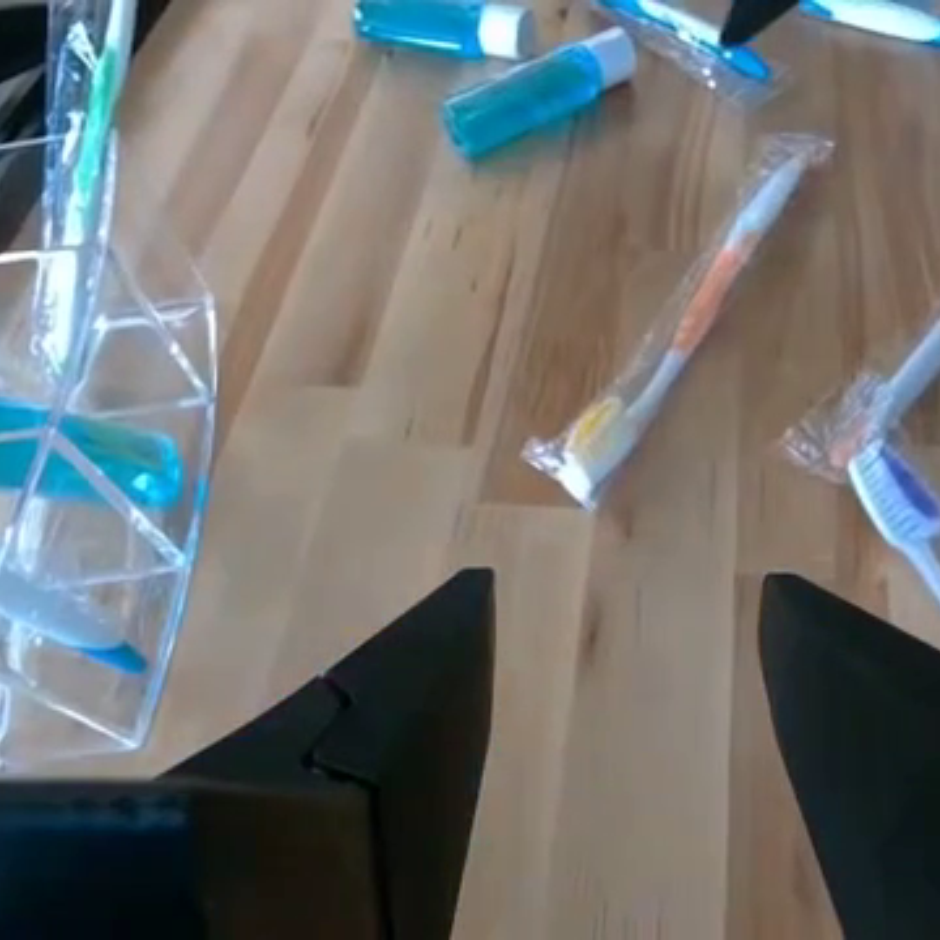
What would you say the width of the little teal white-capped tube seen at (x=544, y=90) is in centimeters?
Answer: 3 centimeters
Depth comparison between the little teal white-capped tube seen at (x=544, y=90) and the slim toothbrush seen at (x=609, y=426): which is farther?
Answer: the little teal white-capped tube
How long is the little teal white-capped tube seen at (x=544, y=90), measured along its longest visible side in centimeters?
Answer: 9 centimeters
